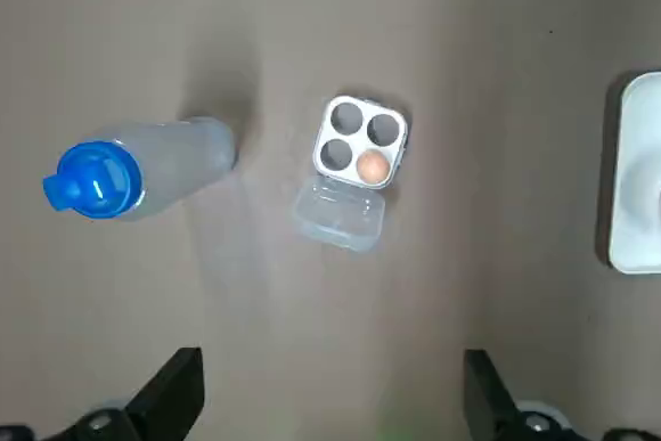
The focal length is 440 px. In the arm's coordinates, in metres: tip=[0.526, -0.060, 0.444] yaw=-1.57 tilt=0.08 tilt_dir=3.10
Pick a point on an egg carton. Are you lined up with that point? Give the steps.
Egg carton: pixel (359, 125)
Where the gripper would land: (359, 184)
Offset right in the image ≈ 0.000 m
Offset up in the image ≈ 0.072 m
Image right, in the arm's axes = (cos(yaw), sin(yaw)) = (cos(-1.57), sin(-1.57)) = (0.001, -1.000)
Image up, in the arm's axes = (-sin(yaw), cos(yaw)) = (1.000, 0.001)
Move = offset right × image right + offset up × image up = 0.000 × (0.001, -1.000) + 0.072 × (1.000, 0.001) = (0.072, 0.000) m
Target = tip + move = (0.526, -0.060) + (0.072, 0.000) = (0.598, -0.060) m
Length of the move = √(0.072² + 0.000²) = 0.072 m
Lined up (within 0.02 m)? 0.072 ≥ 0.02, so no
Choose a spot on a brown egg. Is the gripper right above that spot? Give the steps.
Brown egg: pixel (372, 165)
Where the gripper would land: (359, 184)
Offset right in the image ≈ 0.015 m
Offset up in the image ≈ 0.025 m
Image right, in the arm's axes = (cos(yaw), sin(yaw)) = (cos(-1.57), sin(-1.57)) = (0.001, -1.000)
Image up, in the arm's axes = (-sin(yaw), cos(yaw)) = (1.000, 0.001)
Move = offset right × image right + offset up × image up = 0.015 × (0.001, -1.000) + 0.025 × (1.000, 0.001) = (0.025, -0.015) m
Target = tip + move = (0.526, -0.060) + (0.025, -0.015) = (0.551, -0.075) m
Length of the move = √(0.025² + (-0.015)²) = 0.029 m
Lined up (within 0.02 m)? 0.029 ≥ 0.02, so no
